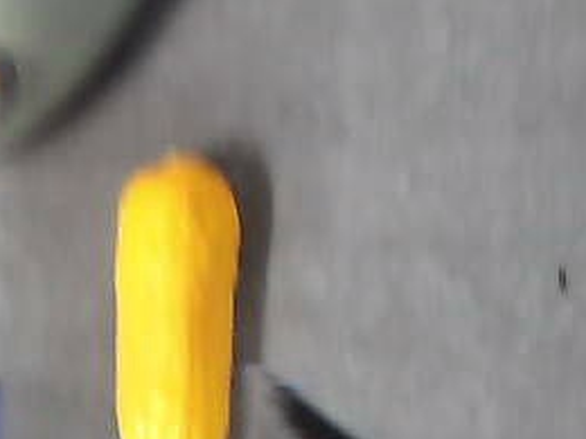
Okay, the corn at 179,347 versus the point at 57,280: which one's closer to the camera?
the corn at 179,347
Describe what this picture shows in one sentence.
A blurry close-up of a long yellow object that looks like corn lying on a gray surface, with part of a rounded green object in a corner and a dark pointed tip at the bottom edge.
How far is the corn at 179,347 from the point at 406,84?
Somewhere around 0.122 meters.
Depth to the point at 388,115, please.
Maybe 0.367 meters.
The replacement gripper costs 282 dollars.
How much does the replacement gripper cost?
282 dollars
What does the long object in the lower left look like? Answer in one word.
Corn
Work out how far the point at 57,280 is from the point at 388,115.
The distance is about 0.158 meters.
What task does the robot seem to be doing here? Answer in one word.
Grasping
